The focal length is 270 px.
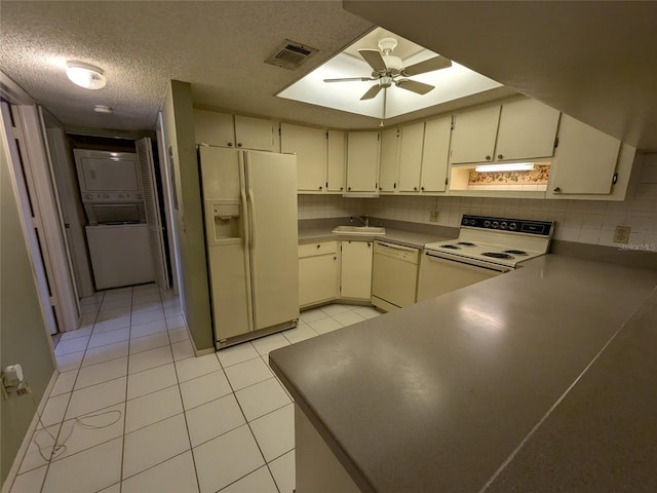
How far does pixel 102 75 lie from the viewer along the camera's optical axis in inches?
69.1

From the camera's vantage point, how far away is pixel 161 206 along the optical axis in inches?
148

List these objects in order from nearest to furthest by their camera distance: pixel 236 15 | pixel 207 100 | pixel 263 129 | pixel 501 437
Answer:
1. pixel 501 437
2. pixel 236 15
3. pixel 207 100
4. pixel 263 129

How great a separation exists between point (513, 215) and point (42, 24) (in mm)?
3257

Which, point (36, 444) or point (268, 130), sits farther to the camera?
point (268, 130)

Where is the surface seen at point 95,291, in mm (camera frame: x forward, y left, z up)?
(3812, 3244, -623)

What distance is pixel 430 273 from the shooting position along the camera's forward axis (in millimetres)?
2516

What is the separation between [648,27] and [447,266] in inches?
80.7

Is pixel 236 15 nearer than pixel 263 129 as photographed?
Yes

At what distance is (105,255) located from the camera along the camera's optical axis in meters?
3.77

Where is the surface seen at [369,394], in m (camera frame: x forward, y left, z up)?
(0.65, -0.10, -0.35)

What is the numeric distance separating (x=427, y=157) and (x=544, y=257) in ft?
4.49

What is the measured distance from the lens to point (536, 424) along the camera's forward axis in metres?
0.55

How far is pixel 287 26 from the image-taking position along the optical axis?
4.20 ft

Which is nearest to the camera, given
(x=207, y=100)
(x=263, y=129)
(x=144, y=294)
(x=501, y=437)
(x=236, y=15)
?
(x=501, y=437)

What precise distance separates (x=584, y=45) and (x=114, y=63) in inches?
87.3

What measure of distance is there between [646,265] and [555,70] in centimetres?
195

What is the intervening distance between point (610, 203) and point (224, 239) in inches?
113

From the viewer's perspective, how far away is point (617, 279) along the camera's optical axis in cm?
153

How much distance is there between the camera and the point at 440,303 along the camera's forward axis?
1.19 m

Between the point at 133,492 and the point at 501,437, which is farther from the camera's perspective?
the point at 133,492

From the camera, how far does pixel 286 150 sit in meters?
3.00

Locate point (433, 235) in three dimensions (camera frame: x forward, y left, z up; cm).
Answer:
(308, -119, 12)
